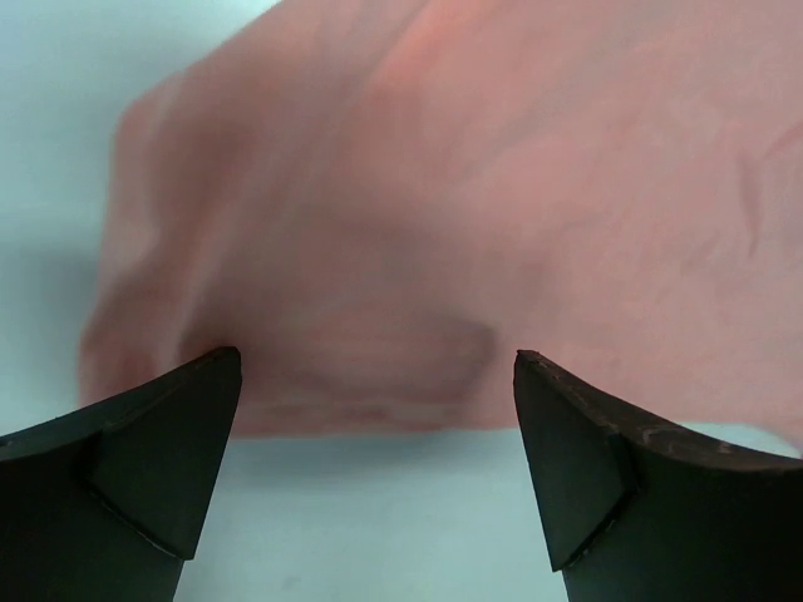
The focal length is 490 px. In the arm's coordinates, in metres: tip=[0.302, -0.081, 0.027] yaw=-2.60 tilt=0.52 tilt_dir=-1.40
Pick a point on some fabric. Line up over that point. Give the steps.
Fabric: pixel (385, 195)
Going straight down, the gripper lands at: (367, 338)
Offset right in the picture ≈ 0.006 m
Offset up in the picture ≈ 0.047 m
Picture right, in the arm's axes = (cos(yaw), sin(yaw)) = (cos(-2.60), sin(-2.60)) = (-0.857, -0.516)
Picture up, in the arm's axes = (-sin(yaw), cos(yaw)) = (0.516, -0.857)
Move = offset right · picture right + offset up · picture up = 0.006 · (-0.857, -0.516) + 0.047 · (0.516, -0.857) = (0.019, -0.043) m
Goal = tip + move = (0.302, -0.081) + (0.019, -0.043) = (0.321, -0.124) m
Distance to move = √(0.019² + (-0.043)²) = 0.047 m
Already lined up (within 0.02 m)? 0.047 ≥ 0.02, so no
